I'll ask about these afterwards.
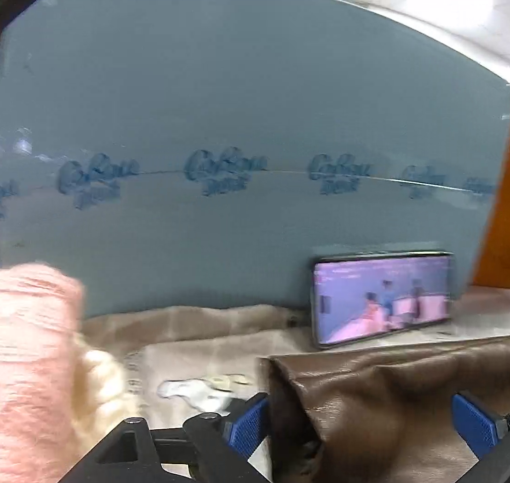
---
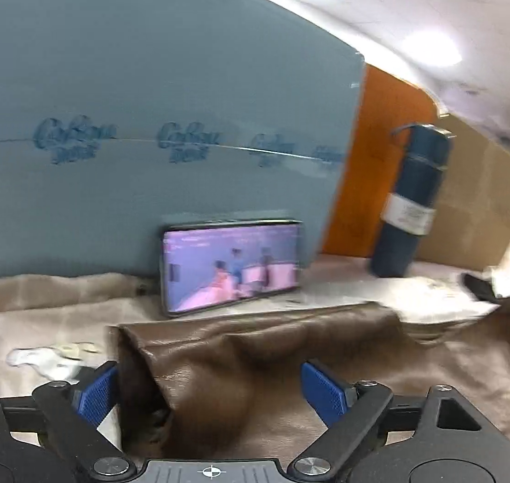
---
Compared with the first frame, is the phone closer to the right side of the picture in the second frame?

no

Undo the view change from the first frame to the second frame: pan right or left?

left

